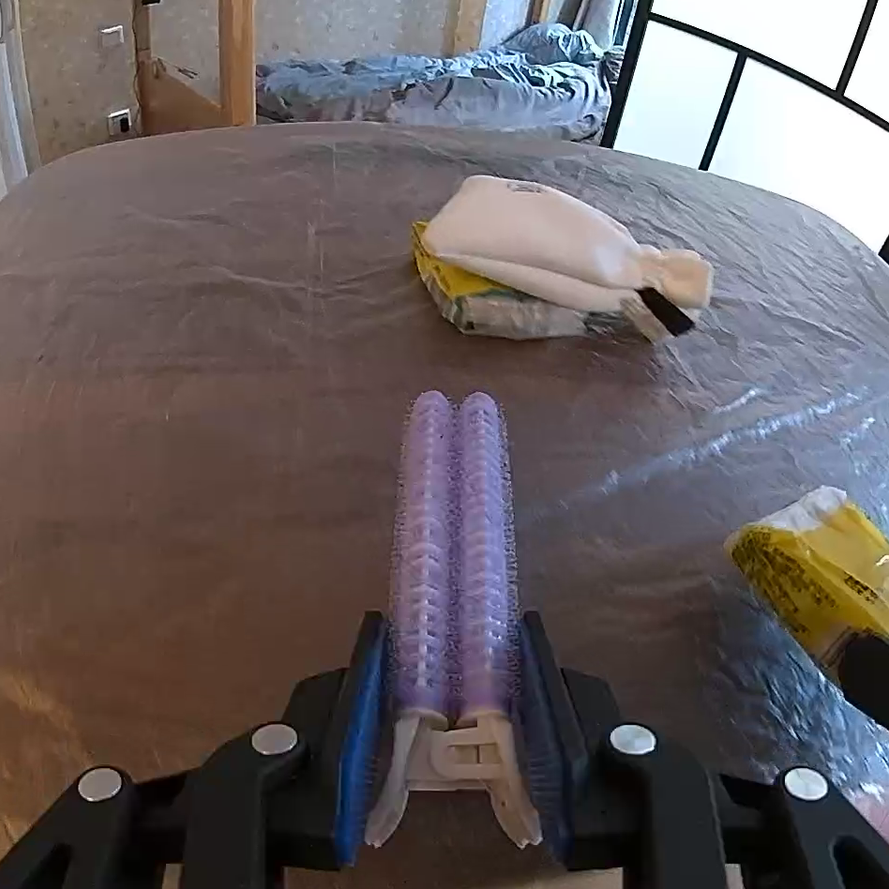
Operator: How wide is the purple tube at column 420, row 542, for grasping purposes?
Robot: about 1.2 cm
